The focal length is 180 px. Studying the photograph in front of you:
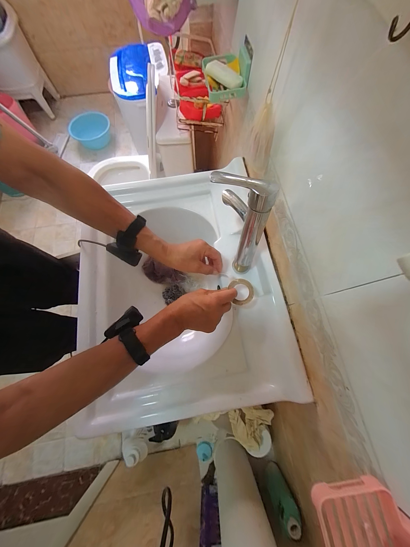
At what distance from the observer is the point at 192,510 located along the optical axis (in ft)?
2.256

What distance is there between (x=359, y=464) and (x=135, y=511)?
3.034ft

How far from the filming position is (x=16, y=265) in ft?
1.763

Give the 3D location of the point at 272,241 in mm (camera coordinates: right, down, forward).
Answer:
(158, -76, 421)

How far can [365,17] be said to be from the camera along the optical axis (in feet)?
0.507

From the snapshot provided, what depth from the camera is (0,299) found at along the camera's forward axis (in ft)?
1.706

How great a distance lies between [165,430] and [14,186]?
690 mm

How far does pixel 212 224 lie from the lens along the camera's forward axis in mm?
539

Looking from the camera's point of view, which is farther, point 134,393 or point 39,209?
point 39,209

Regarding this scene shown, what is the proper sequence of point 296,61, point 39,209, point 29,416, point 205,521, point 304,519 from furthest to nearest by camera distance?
point 39,209
point 205,521
point 304,519
point 296,61
point 29,416

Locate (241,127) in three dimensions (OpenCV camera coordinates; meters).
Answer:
(0.107, -0.422, 0.524)

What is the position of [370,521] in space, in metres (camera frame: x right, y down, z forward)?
(0.188, 0.282, 0.206)

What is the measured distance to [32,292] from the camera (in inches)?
22.33

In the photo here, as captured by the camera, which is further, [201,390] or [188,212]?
[188,212]

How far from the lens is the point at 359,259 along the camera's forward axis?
0.200 m

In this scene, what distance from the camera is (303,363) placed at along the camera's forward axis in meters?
0.360

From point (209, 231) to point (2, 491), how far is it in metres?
1.678

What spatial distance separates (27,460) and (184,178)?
166.4 cm

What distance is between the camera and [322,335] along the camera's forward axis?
0.969 ft

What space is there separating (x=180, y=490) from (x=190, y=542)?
20.4 cm

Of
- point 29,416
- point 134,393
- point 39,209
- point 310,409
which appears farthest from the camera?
point 39,209

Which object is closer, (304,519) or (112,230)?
(112,230)

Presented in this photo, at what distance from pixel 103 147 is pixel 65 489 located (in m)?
2.487
